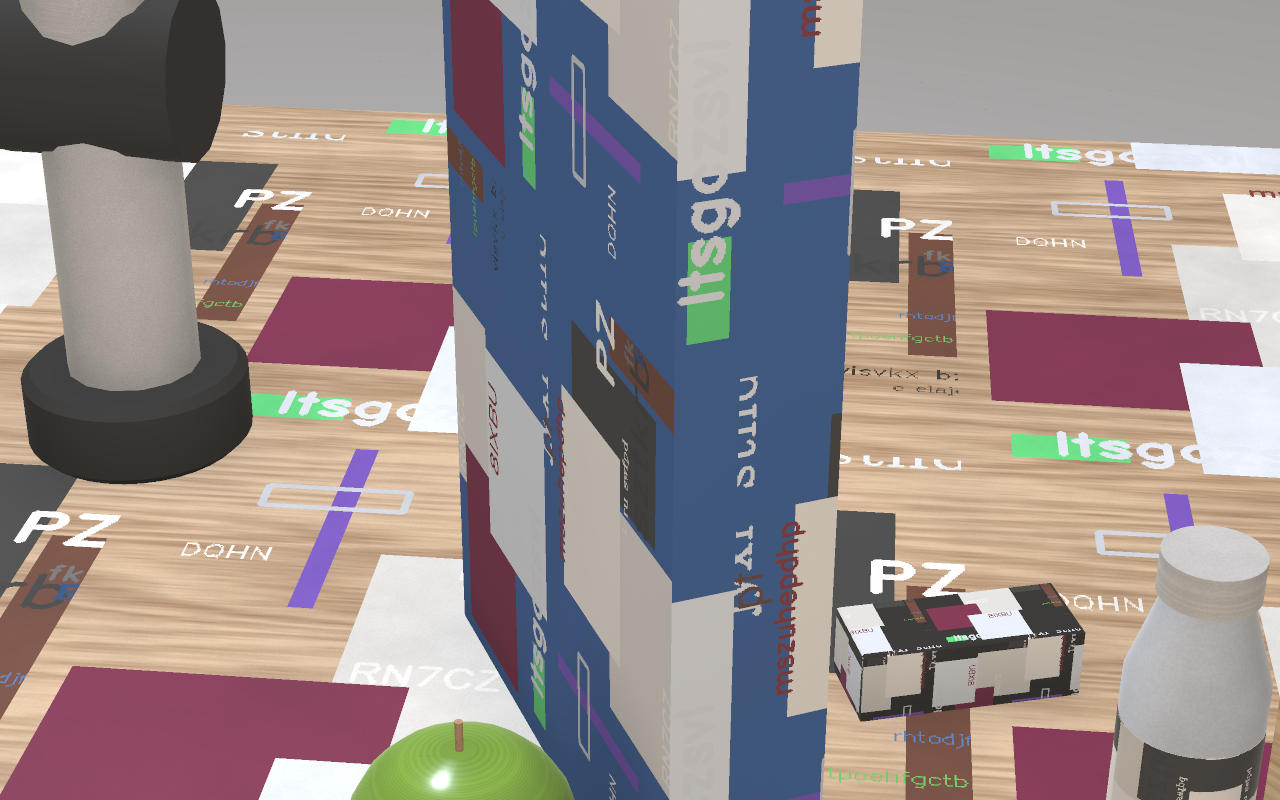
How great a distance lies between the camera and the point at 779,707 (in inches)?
26.34

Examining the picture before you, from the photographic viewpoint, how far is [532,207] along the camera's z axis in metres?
0.699

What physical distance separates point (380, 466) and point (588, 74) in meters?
0.369

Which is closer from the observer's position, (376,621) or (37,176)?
(376,621)

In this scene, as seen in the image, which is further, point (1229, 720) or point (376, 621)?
point (376, 621)

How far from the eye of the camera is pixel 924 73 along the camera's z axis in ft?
12.992

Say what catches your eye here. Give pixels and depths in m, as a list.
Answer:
- bottle [1196, 675]: 0.648 m

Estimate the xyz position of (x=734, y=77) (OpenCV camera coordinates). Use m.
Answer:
(0.023, -0.080, 0.572)

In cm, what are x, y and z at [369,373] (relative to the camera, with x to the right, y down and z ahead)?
(-12.1, -1.2, 104.2)

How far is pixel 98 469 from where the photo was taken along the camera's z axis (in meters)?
0.946

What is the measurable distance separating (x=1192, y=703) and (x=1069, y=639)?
0.528 ft

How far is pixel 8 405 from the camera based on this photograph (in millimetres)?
1013

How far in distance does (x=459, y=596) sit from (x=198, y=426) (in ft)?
0.483

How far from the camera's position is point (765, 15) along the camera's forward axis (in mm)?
568

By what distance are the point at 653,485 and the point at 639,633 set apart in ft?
0.182

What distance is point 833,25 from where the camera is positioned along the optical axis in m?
0.576

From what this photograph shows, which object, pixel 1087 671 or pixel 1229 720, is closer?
pixel 1229 720

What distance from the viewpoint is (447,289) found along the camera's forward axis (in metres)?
1.120
